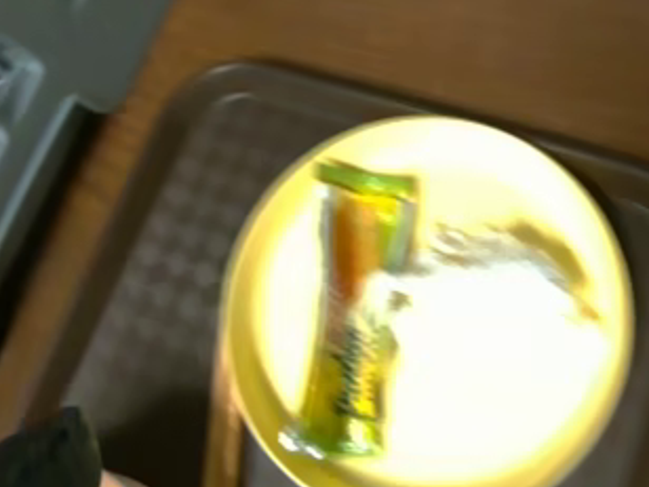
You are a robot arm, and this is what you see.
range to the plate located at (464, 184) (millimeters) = 322
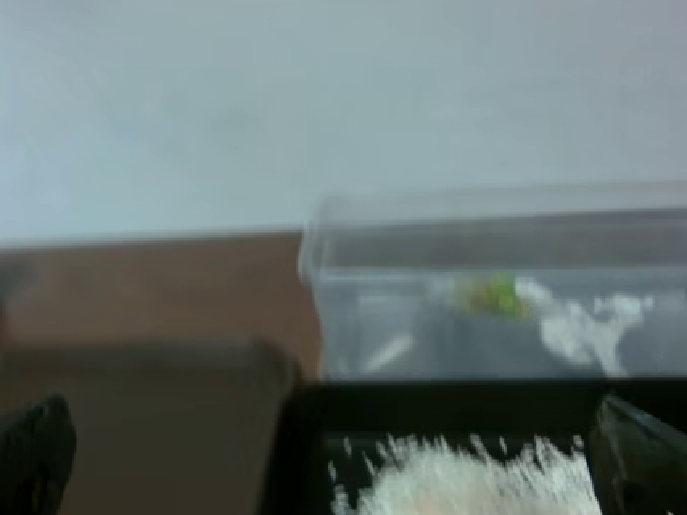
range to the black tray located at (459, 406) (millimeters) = 321
